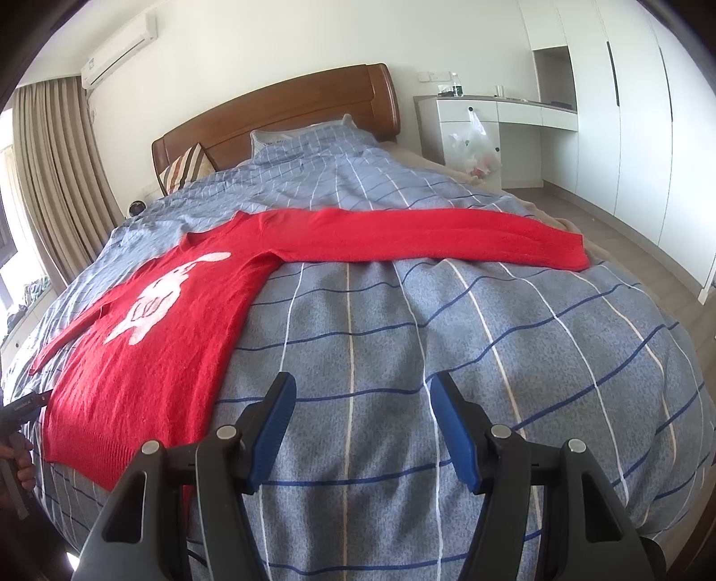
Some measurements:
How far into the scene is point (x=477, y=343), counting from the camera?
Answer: 15 cm.
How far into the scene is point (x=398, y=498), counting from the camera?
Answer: 10 cm.
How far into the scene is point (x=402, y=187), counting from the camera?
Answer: 38 cm.
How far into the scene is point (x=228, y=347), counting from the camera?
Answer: 19 cm.
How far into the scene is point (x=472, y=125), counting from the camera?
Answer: 126 cm.
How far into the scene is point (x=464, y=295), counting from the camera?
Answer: 18 cm.
